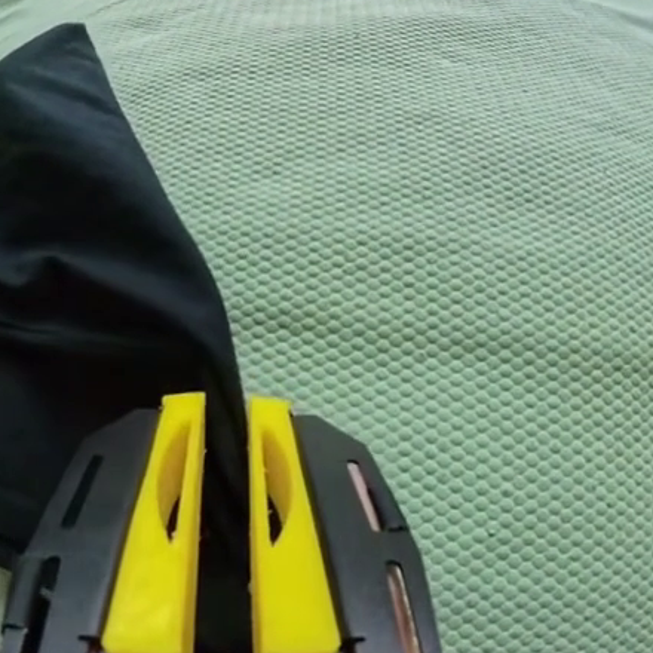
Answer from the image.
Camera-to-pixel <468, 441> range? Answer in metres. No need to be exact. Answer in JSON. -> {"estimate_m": 0.18}
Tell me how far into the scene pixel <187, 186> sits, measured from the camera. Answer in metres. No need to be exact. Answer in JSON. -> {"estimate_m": 0.24}
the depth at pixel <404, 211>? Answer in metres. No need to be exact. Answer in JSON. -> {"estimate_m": 0.23}
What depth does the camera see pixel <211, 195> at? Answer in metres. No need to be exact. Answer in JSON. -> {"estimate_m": 0.24}
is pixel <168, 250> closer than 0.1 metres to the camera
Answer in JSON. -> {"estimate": false}
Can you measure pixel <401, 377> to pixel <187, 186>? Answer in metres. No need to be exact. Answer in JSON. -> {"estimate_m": 0.17}
